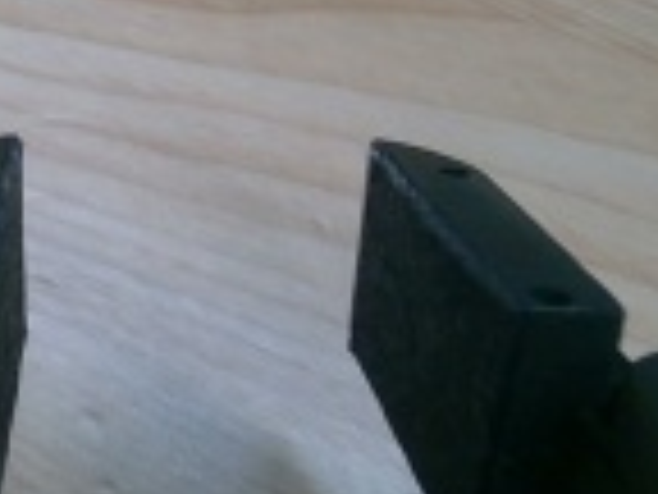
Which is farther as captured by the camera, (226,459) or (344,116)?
(344,116)

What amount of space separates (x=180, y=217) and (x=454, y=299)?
66 millimetres

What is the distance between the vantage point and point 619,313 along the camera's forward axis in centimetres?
7.5

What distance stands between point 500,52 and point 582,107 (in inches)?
0.61

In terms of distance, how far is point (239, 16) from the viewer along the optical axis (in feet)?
0.535

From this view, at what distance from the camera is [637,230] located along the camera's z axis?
154mm

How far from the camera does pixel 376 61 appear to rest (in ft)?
0.534

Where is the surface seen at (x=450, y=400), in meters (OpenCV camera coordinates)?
(0.009, 0.012, 0.084)

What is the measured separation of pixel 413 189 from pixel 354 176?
5.8 centimetres

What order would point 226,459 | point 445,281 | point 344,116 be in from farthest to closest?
point 344,116 → point 226,459 → point 445,281

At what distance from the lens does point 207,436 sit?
0.124 meters

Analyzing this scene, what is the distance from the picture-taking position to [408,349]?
92 millimetres

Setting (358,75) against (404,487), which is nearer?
(404,487)

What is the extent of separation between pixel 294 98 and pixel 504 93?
0.033m

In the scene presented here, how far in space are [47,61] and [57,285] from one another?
0.041 metres

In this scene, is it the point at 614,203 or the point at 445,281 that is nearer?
the point at 445,281

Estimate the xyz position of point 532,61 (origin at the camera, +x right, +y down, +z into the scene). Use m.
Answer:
(0.032, -0.030, 0.168)

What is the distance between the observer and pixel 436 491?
0.087m

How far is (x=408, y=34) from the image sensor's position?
0.167 metres

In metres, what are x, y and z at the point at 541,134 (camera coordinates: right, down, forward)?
(0.031, -0.017, 0.160)

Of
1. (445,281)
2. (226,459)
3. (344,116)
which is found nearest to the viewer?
(445,281)

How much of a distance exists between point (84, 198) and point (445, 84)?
0.199ft

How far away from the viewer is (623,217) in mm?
155
